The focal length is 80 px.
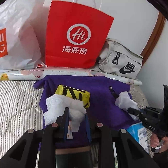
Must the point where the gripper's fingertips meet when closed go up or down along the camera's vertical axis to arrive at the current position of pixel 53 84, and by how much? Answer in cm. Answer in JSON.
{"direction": "up", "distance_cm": 4.5}

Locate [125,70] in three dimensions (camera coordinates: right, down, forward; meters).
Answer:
(0.229, -0.077, 0.386)

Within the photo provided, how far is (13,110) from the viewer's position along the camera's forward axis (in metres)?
0.152

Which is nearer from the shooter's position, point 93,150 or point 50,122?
point 50,122

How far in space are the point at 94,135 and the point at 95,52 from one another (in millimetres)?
316

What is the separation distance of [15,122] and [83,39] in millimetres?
346

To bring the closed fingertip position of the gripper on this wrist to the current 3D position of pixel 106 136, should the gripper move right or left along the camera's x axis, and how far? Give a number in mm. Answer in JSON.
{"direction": "right", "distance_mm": 33}

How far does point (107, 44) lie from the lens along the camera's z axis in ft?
1.096

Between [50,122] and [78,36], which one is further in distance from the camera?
[78,36]

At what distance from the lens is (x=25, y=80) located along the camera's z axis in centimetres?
22.1

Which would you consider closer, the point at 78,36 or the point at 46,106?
the point at 46,106

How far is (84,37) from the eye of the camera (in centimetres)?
25.1

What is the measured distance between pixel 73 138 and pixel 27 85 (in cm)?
22.4

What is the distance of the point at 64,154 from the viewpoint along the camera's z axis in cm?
9.3

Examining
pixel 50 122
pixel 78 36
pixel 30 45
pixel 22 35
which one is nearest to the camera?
pixel 50 122

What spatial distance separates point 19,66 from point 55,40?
0.153 m

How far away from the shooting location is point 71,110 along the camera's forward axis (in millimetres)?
109

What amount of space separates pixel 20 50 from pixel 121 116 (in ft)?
1.340

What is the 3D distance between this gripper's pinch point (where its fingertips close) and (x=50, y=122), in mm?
47

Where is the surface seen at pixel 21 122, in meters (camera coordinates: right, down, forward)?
(-0.165, 0.100, 0.143)

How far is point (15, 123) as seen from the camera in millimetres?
132

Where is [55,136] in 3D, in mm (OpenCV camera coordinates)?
(-25, 47, 58)

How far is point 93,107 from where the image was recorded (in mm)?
248

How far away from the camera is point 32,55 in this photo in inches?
8.75

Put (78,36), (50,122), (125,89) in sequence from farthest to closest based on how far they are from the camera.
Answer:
(125,89)
(78,36)
(50,122)

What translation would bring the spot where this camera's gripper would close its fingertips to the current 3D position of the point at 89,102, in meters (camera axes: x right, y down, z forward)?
(0.031, 0.015, 0.129)

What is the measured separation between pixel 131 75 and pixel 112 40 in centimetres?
23.8
